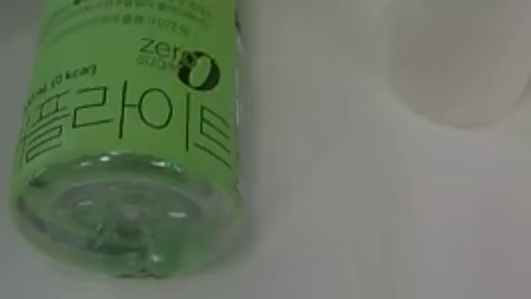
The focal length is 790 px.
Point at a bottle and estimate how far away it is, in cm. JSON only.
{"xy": [129, 131], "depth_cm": 19.9}
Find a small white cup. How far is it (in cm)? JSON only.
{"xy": [483, 11], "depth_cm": 23.6}
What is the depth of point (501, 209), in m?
0.275
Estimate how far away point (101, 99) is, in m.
0.204
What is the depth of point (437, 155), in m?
0.287
